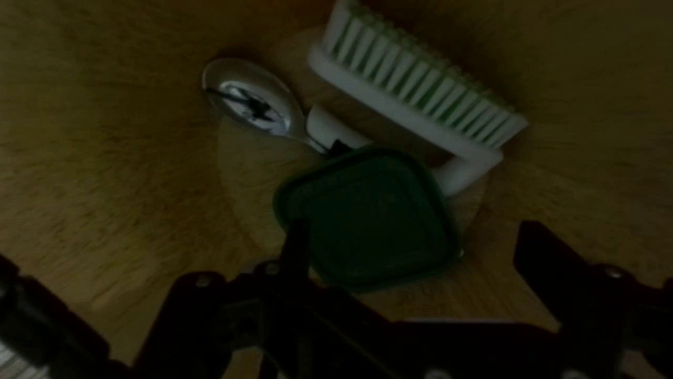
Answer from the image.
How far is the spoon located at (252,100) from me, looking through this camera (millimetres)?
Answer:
Looks like 198mm.
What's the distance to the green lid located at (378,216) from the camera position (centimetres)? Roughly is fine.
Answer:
About 22cm.
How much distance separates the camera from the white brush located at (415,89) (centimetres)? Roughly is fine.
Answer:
Depth: 18cm.
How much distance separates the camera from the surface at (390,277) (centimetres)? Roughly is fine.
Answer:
Somewhere near 23cm.
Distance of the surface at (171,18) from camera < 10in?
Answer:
yes
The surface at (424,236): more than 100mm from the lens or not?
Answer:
yes
